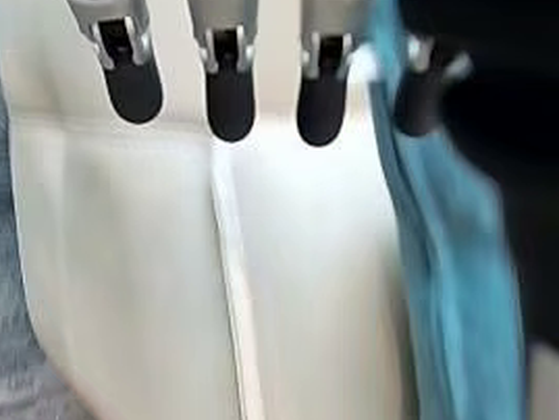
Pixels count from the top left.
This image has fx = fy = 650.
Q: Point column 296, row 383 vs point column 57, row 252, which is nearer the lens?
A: point column 296, row 383
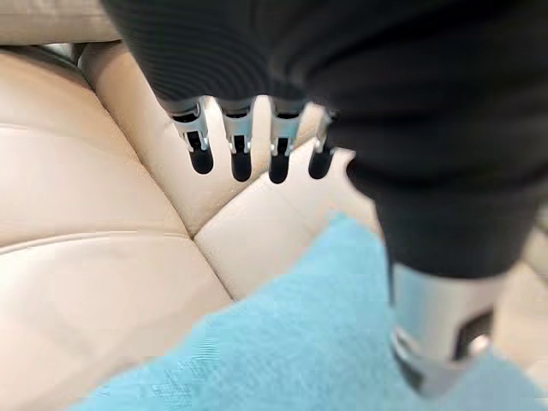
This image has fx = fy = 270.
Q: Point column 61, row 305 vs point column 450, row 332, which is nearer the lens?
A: point column 450, row 332
